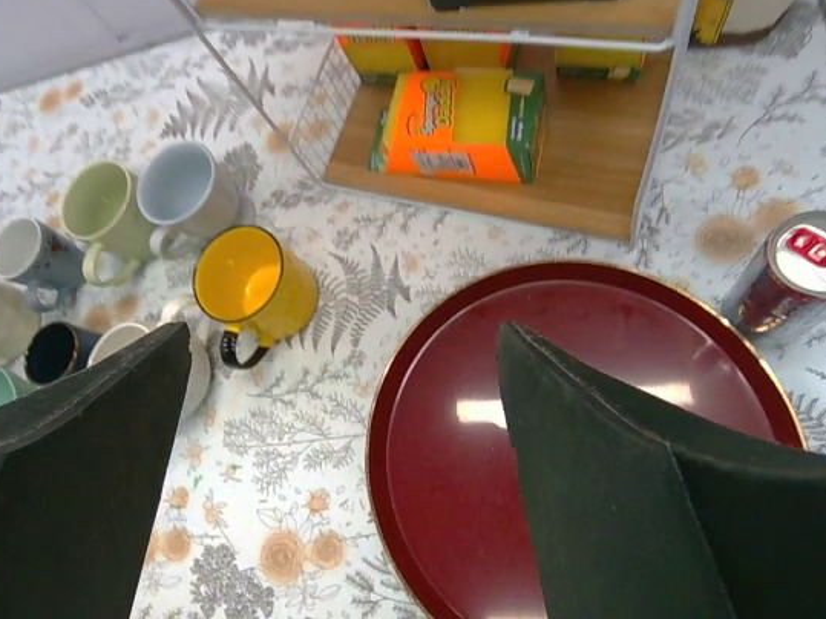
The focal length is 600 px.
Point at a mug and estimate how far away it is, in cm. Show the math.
Position in the image: (252, 285)
Edge pixels: (211, 243), (284, 338)
Size in the image = √((284 − 211)² + (338 − 243)²) = 120 px
True size ≈ 10.8 cm
Distance = focal length × true size / size in the image = 600 × 10.8 / 120 = 54.0 cm
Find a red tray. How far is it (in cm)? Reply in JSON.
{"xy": [446, 503], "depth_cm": 47.0}
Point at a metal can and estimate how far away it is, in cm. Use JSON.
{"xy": [786, 282], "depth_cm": 32.8}
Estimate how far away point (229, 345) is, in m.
0.507
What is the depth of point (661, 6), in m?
0.276
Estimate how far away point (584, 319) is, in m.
0.482
